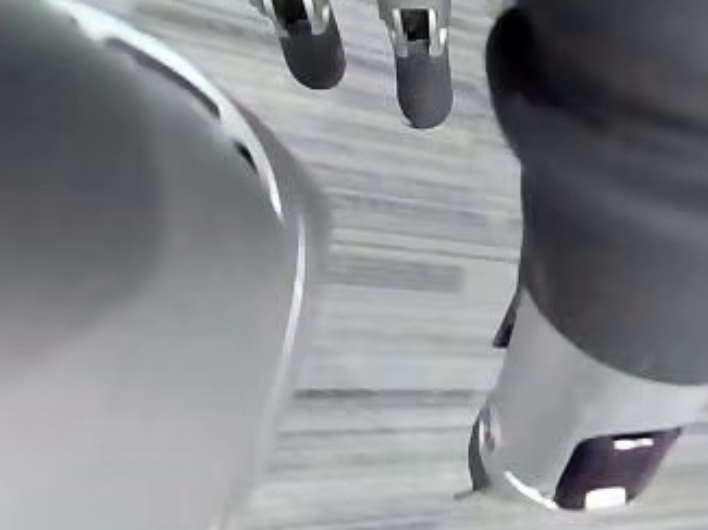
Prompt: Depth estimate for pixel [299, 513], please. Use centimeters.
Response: 64.3 cm

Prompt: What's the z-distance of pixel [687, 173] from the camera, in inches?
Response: 2.3 in

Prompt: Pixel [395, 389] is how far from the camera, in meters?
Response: 0.666 m

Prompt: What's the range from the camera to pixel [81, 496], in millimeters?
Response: 121 mm

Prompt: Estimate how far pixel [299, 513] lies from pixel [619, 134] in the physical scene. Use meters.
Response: 0.632 m

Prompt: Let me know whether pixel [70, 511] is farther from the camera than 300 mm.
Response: No

